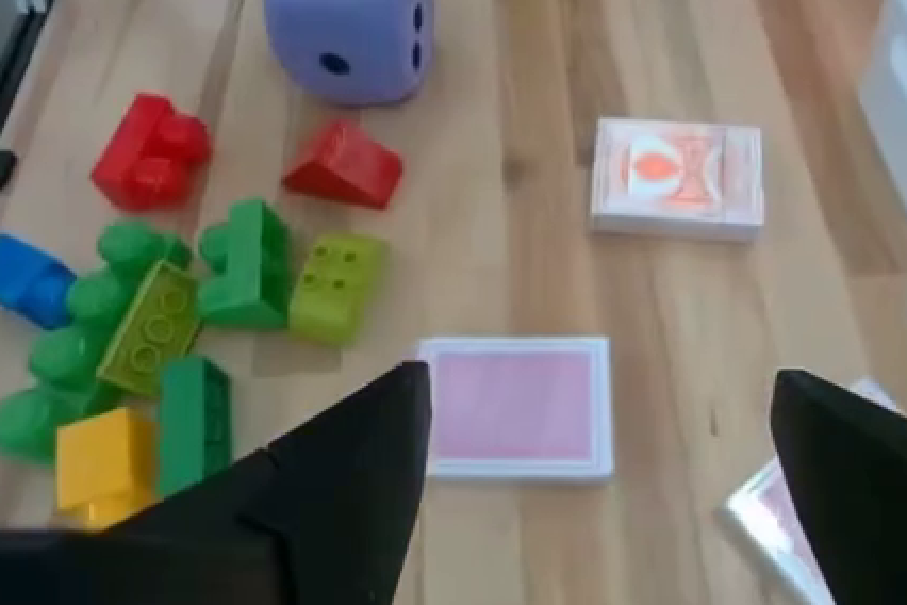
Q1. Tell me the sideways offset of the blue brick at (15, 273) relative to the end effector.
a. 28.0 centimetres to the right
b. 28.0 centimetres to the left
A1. b

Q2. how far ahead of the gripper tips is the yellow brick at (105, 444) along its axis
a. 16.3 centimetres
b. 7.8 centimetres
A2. a

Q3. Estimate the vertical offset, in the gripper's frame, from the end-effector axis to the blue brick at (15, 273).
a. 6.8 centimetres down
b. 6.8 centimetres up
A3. a

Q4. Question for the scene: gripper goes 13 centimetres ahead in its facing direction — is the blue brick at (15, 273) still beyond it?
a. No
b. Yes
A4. b

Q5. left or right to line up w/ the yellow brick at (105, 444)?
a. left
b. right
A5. a

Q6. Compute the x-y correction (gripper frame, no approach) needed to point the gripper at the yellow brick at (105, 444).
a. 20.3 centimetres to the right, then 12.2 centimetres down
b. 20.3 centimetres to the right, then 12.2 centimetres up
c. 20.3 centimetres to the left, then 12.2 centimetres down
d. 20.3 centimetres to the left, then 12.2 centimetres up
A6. c

